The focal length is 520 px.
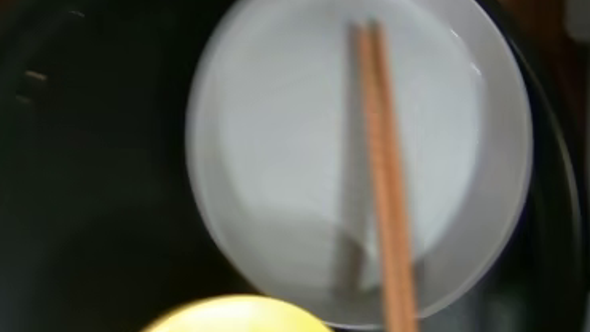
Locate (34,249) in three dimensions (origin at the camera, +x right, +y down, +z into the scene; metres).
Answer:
(-0.120, 0.038, 0.223)

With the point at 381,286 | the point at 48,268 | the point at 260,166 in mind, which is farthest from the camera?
the point at 381,286

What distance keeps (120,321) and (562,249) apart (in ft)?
0.843

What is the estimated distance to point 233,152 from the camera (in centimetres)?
25.8

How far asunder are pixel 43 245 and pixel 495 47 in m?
0.256

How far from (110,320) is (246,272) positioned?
0.069 m

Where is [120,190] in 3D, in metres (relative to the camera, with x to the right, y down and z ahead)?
(-0.084, 0.012, 0.239)

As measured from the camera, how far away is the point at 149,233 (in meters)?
0.244

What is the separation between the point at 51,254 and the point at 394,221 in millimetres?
168

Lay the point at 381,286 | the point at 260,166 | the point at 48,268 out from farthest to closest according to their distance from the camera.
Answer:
the point at 381,286, the point at 260,166, the point at 48,268

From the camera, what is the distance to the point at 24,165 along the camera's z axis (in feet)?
0.729

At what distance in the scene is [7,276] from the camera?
218 millimetres

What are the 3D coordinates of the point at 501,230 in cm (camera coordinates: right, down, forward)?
(11.0, 3.6, 29.6)

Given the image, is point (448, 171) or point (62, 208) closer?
point (62, 208)

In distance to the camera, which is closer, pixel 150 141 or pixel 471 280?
pixel 150 141

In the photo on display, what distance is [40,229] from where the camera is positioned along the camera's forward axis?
0.736 ft

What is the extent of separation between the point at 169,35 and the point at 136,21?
0.056 feet

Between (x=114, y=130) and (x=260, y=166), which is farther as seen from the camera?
(x=260, y=166)

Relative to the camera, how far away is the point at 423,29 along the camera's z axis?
11.82 inches

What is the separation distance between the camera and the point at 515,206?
298 mm

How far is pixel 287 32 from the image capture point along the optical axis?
27.0 centimetres

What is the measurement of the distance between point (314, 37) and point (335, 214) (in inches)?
3.65

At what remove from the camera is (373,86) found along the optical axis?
281 millimetres
